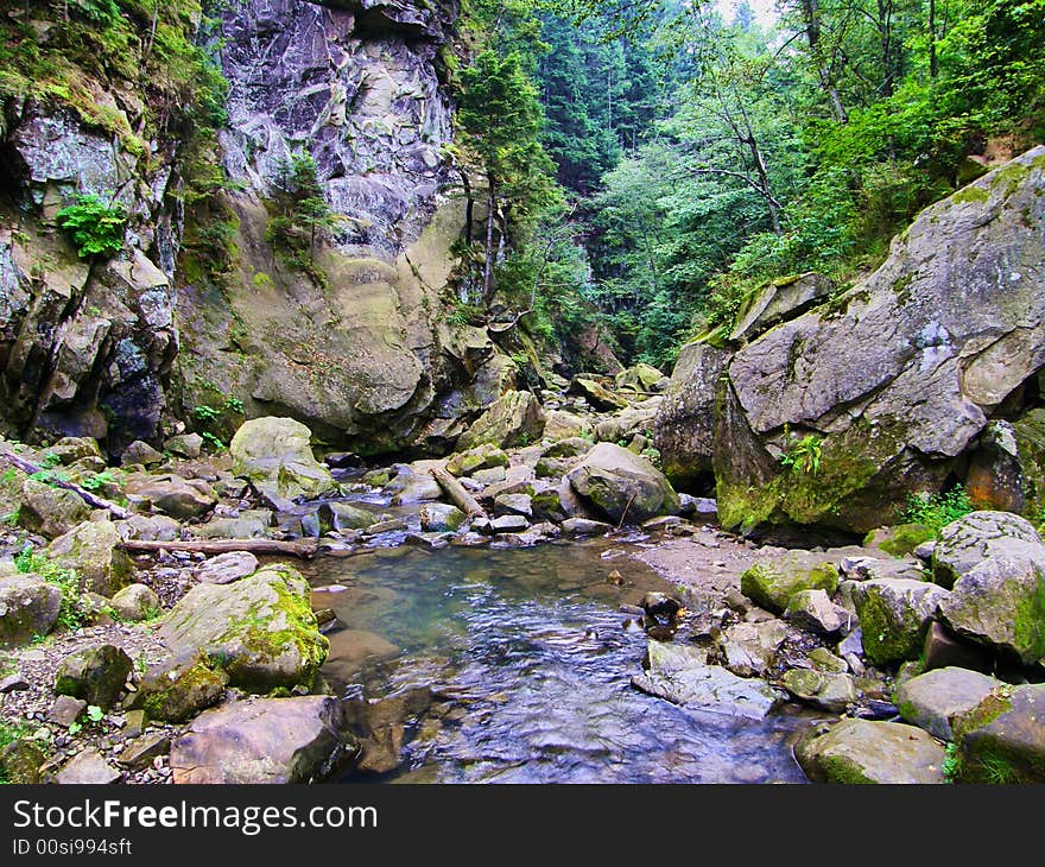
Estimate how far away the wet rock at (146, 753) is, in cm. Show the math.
Edge pixels: (120, 766), (167, 734)
Physical size ≈ 35.0 cm
Apparent size = √((167 − 120)² + (766 − 734)²) = 57 px
Focal length ≈ 590 px
Depth = focal length × physical size ÷ apparent size = 590 × 35.0 ÷ 57 = 362.3 cm
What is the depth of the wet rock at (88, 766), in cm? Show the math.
Edge pixels: (56, 773), (123, 773)
Physical size ≈ 38.5 cm
Apparent size = 123 − 56 = 67 px
Depth = focal length × physical size ÷ apparent size = 590 × 38.5 ÷ 67 = 339.0 cm
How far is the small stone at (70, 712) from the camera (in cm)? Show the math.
Edge pixels: (73, 697), (59, 726)
Physical size ≈ 20.7 cm
Apparent size = √((73 − 59)² + (726 − 697)²) = 32 px
Depth = focal length × physical size ÷ apparent size = 590 × 20.7 ÷ 32 = 381.7 cm
